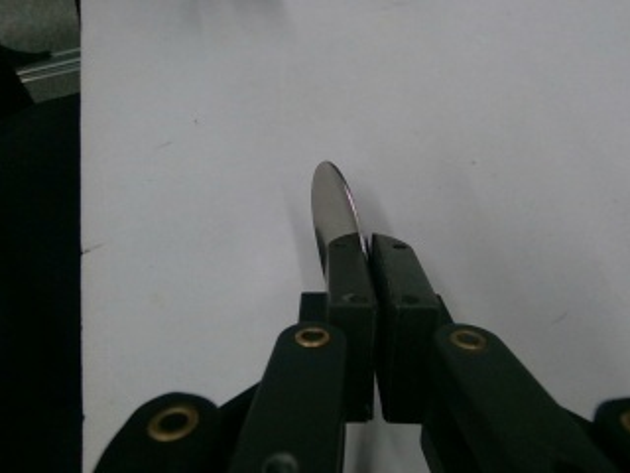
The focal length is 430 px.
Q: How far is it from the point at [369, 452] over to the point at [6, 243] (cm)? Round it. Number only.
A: 19
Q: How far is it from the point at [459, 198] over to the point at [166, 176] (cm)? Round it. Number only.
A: 10
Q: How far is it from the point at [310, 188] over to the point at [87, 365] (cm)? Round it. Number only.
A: 8
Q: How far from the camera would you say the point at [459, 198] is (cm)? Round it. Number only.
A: 13
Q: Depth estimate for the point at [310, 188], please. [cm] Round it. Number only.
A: 14
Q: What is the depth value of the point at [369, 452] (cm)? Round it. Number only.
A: 11
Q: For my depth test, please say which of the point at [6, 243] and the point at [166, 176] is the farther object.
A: point at [6, 243]
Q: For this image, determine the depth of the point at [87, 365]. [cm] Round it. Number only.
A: 12
